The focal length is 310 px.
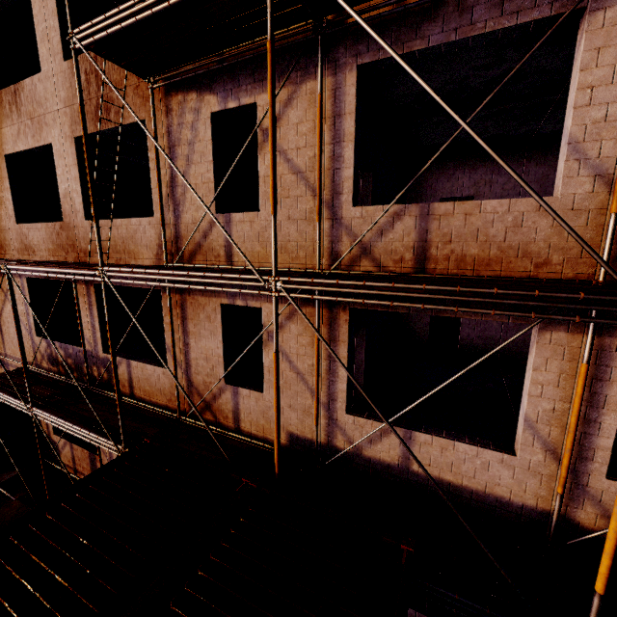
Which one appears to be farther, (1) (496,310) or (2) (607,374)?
(2) (607,374)

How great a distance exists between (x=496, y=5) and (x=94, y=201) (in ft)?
23.2

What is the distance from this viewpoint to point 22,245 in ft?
34.9

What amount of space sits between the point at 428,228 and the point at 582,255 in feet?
6.69

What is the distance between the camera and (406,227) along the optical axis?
511cm

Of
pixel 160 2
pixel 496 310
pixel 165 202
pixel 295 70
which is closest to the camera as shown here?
pixel 496 310

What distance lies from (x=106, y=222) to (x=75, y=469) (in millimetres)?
9793

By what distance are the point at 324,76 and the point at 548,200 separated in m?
4.03

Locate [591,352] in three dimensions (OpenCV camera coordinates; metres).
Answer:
(3.79, 0.59, 4.13)

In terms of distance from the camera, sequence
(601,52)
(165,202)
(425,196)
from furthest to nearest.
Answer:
(425,196) → (165,202) → (601,52)

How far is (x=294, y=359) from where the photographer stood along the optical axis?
6.54 m

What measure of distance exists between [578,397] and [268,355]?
17.4ft

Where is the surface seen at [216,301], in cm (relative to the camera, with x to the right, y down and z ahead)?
(-215, -17, 722)

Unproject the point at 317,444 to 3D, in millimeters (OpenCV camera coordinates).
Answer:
(190, 2824, 6387)

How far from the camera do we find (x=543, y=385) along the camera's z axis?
4.65 metres

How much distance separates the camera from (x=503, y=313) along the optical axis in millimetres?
3203

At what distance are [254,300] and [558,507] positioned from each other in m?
6.21

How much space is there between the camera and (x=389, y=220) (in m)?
5.20

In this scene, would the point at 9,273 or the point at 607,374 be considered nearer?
the point at 607,374

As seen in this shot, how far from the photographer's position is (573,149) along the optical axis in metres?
4.04

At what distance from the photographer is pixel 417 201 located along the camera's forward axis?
1225 cm

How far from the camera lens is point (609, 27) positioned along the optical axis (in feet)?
12.2

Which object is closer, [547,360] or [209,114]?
[547,360]
